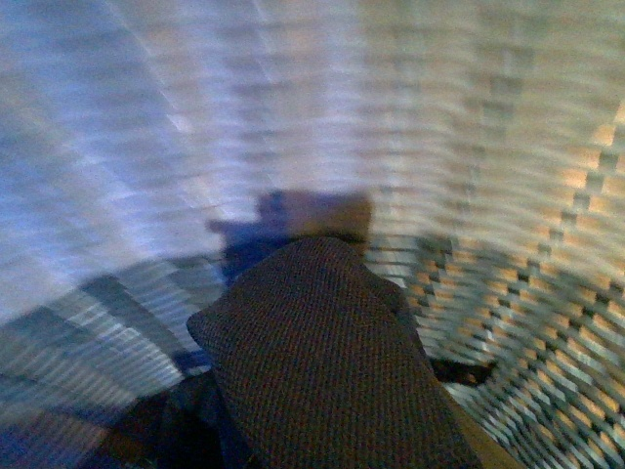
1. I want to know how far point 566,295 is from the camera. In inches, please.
From the lens, point 566,295 is about 6.5 inches away.
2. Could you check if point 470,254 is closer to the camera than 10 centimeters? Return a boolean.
false
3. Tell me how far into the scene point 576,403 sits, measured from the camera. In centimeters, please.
From where the picture was taken, point 576,403 is about 19.5 centimeters away.
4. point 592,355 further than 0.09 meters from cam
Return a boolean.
true
